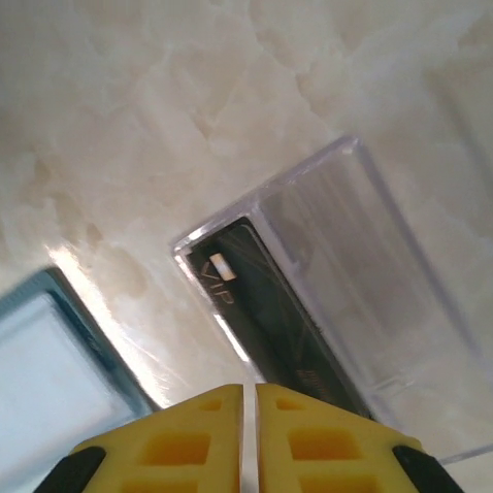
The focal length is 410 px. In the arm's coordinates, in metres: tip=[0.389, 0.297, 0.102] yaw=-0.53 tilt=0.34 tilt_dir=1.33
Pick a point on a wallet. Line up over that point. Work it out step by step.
Wallet: at (11, 394)
Going straight down, the gripper lands at: (267, 303)
Gap right in the picture ≈ -0.120 m
Gap up in the picture ≈ -0.045 m
Picture right, in the arm's axes = (cos(yaw), sin(yaw)) = (cos(-0.53), sin(-0.53)) = (0.863, -0.506)
Picture up, in the arm's axes = (-sin(yaw), cos(yaw)) = (0.506, 0.863)
Move = gap right × picture right + gap up × picture up = -0.120 × (0.863, -0.506) + (-0.045) × (0.506, 0.863) = (-0.126, 0.022) m
Goal = tip + move = (0.389, 0.297) + (-0.126, 0.022) = (0.263, 0.319) m
Distance to move = √((-0.126)² + 0.022²) = 0.128 m
Lined up before the move (within 0.02 m)? 0.128 ≥ 0.02, so no
